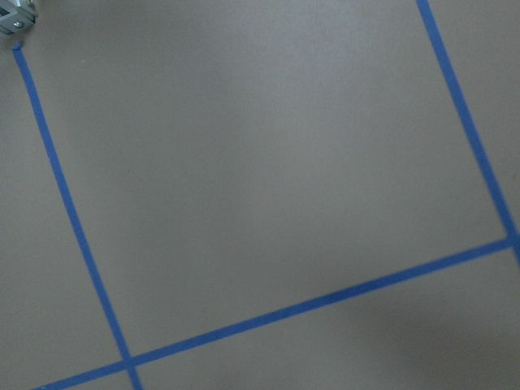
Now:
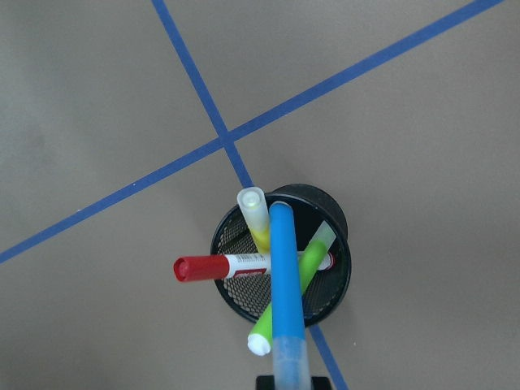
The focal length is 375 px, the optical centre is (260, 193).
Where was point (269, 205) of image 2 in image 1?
out of view
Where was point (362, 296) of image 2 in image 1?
out of view
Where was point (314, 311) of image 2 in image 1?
out of view
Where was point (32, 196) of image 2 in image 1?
out of view
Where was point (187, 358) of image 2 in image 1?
out of view
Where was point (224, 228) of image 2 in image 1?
out of view
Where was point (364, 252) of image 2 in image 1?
out of view
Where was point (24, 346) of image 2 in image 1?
out of view
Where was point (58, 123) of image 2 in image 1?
out of view
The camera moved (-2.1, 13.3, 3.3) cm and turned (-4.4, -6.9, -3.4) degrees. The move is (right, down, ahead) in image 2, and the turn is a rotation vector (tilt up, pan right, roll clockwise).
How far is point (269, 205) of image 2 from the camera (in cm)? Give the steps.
Match in image 1: out of view, so can't triangulate
Estimated depth ≈ 25.3 cm
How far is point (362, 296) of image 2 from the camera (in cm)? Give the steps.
Match in image 1: out of view, so can't triangulate
Estimated depth ≈ 32.8 cm
